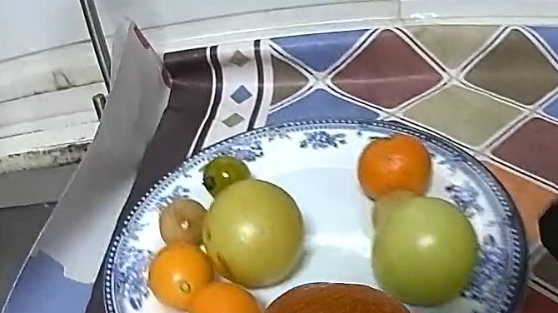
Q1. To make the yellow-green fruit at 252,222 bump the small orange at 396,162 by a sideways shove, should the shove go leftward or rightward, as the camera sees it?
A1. rightward

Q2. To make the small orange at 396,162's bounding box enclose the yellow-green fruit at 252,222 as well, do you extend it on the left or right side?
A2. left

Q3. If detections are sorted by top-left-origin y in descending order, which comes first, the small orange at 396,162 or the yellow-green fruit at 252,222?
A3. the yellow-green fruit

